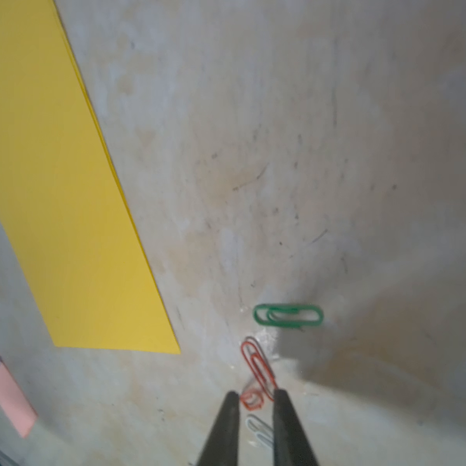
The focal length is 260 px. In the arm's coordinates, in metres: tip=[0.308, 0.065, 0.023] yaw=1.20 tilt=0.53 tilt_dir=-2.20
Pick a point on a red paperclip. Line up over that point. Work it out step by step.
Red paperclip: pixel (258, 365)
Where the gripper would land: (275, 373)
Gap right in the picture: about -0.009 m
Gap up in the picture: about 0.000 m
Picture right, in the arm's axes = (cos(yaw), sin(yaw)) = (cos(1.20), sin(1.20)) = (0.362, 0.932)
Picture up, in the arm's axes = (-sin(yaw), cos(yaw)) = (-0.932, 0.362)
Move = gap right * picture right + gap up * picture up = -0.009 * (0.362, 0.932) + 0.000 * (-0.932, 0.362) = (-0.003, -0.008) m
New position = tip + move = (0.308, 0.065) + (-0.003, -0.008) = (0.305, 0.057) m
Distance to move = sqrt((-0.003)^2 + (-0.008)^2) = 0.009 m
Lined up to begin with (within 0.02 m)? 0.009 < 0.02, so yes
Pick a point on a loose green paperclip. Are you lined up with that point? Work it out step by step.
Loose green paperclip: pixel (288, 315)
Where the gripper would land: (275, 373)
Gap right in the picture: about 0.005 m
Gap up in the picture: about 0.027 m
Picture right, in the arm's axes = (cos(yaw), sin(yaw)) = (cos(1.20), sin(1.20)) = (0.362, 0.932)
Picture up, in the arm's axes = (-sin(yaw), cos(yaw)) = (-0.932, 0.362)
Move = gap right * picture right + gap up * picture up = 0.005 * (0.362, 0.932) + 0.027 * (-0.932, 0.362) = (-0.023, 0.014) m
New position = tip + move = (0.308, 0.065) + (-0.023, 0.014) = (0.285, 0.079) m
Distance to move = sqrt((-0.023)^2 + 0.014^2) = 0.027 m
Lined up (within 0.02 m)? 0.027 >= 0.02, so no
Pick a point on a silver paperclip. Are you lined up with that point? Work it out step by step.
Silver paperclip: pixel (260, 433)
Where the gripper would land: (275, 373)
Gap right in the picture: about -0.007 m
Gap up in the picture: about -0.037 m
Picture right, in the arm's axes = (cos(yaw), sin(yaw)) = (cos(1.20), sin(1.20)) = (0.362, 0.932)
Picture up, in the arm's axes = (-sin(yaw), cos(yaw)) = (-0.932, 0.362)
Move = gap right * picture right + gap up * picture up = -0.007 * (0.362, 0.932) + (-0.037) * (-0.932, 0.362) = (0.032, -0.020) m
New position = tip + move = (0.308, 0.065) + (0.032, -0.020) = (0.340, 0.045) m
Distance to move = sqrt(0.032^2 + (-0.020)^2) = 0.038 m
Lined up (within 0.02 m)? 0.038 >= 0.02, so no
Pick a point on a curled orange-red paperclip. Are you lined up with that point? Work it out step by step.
Curled orange-red paperclip: pixel (251, 397)
Where the gripper would land: (275, 373)
Gap right in the picture: about -0.012 m
Gap up in the picture: about -0.019 m
Picture right, in the arm's axes = (cos(yaw), sin(yaw)) = (cos(1.20), sin(1.20)) = (0.362, 0.932)
Picture up, in the arm's axes = (-sin(yaw), cos(yaw)) = (-0.932, 0.362)
Move = gap right * picture right + gap up * picture up = -0.012 * (0.362, 0.932) + (-0.019) * (-0.932, 0.362) = (0.013, -0.018) m
New position = tip + move = (0.308, 0.065) + (0.013, -0.018) = (0.321, 0.047) m
Distance to move = sqrt(0.013^2 + (-0.018)^2) = 0.022 m
Lined up (within 0.02 m)? 0.022 >= 0.02, so no
